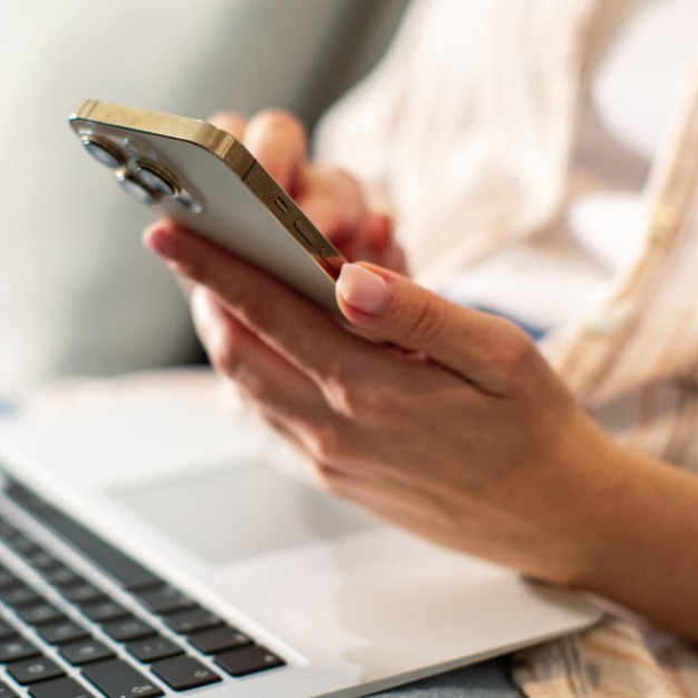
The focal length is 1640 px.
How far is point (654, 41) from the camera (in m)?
0.617
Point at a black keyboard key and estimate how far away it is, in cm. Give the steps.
Position in the image: (85, 541)
Endpoints: (9, 486), (162, 584)
Apparent size = sqrt((162 - 9)^2 + (584 - 486)^2) = 182 px
Physical size: about 6.2 cm
Depth = focal length * physical size / apparent size = 1640 * 6.2 / 182 = 55.9 cm
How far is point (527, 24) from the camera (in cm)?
66.5
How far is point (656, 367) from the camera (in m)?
0.578
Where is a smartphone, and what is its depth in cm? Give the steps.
Position in the image: (209, 191)
Endpoints: (82, 105), (335, 275)
Apparent size = sqrt((335 - 82)^2 + (275 - 105)^2) = 305 px
Physical size: about 8.0 cm
Depth = focal length * physical size / apparent size = 1640 * 8.0 / 305 = 43.0 cm
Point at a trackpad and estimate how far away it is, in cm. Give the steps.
Position in the image: (242, 511)
Endpoints: (111, 494), (377, 524)
Apparent size = sqrt((377 - 111)^2 + (524 - 494)^2) = 268 px
Physical size: about 9.7 cm
Depth = focal length * physical size / apparent size = 1640 * 9.7 / 268 = 59.4 cm
